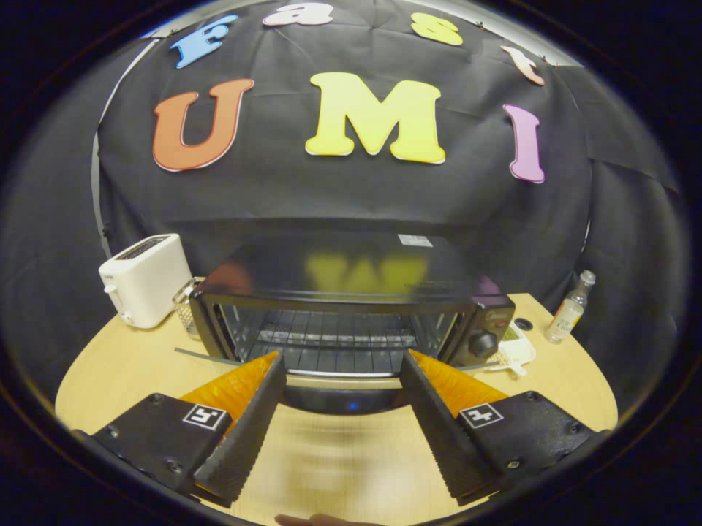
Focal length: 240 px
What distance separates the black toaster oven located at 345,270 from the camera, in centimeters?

around 25.5 centimeters

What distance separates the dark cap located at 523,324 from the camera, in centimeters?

around 43.0 centimeters

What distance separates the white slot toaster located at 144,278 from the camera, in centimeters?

around 32.4 centimeters

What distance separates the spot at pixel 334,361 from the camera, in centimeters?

around 30.6 centimeters

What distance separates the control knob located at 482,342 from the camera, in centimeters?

around 20.7 centimeters

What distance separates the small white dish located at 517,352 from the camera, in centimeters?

around 33.8 centimeters

